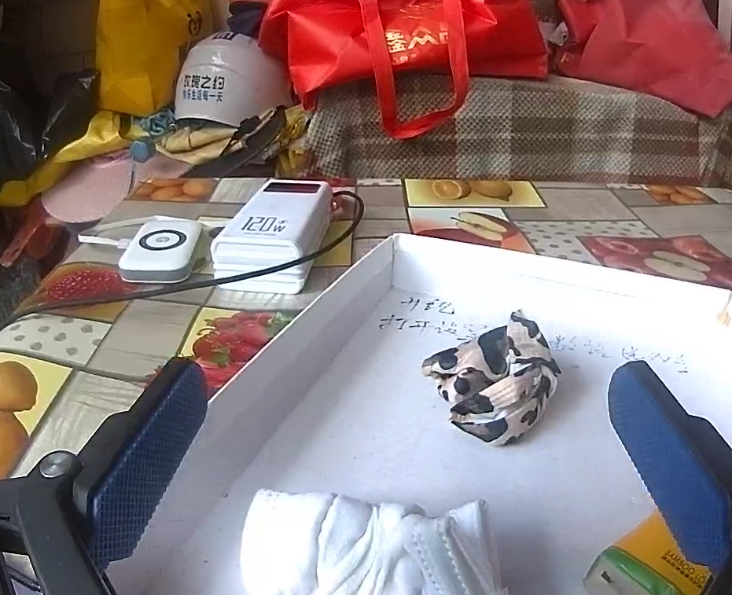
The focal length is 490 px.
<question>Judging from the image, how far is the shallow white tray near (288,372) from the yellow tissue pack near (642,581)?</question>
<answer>17.8 cm.</answer>
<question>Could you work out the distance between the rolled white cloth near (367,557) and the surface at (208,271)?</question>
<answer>27.2 cm.</answer>
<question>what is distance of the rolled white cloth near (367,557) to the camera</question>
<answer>13.8 cm.</answer>
